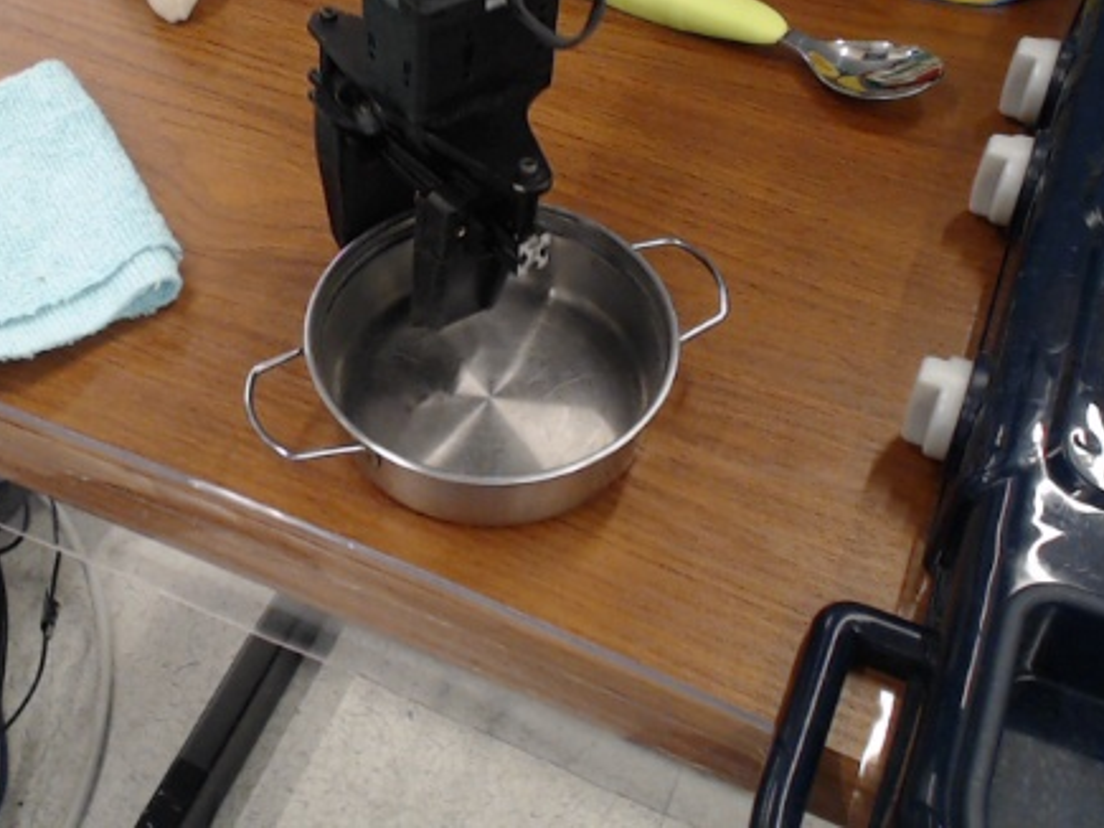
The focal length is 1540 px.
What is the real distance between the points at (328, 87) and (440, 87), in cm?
5.2
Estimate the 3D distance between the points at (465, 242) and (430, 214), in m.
0.012
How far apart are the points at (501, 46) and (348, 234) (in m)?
0.085
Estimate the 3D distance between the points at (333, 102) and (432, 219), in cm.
5.3
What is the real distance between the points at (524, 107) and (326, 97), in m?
0.062
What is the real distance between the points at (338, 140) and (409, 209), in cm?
4.2
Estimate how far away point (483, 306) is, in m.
0.439
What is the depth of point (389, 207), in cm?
46.3
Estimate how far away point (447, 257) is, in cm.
40.7
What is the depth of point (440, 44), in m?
0.392
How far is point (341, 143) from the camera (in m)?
0.438
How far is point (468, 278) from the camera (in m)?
0.429
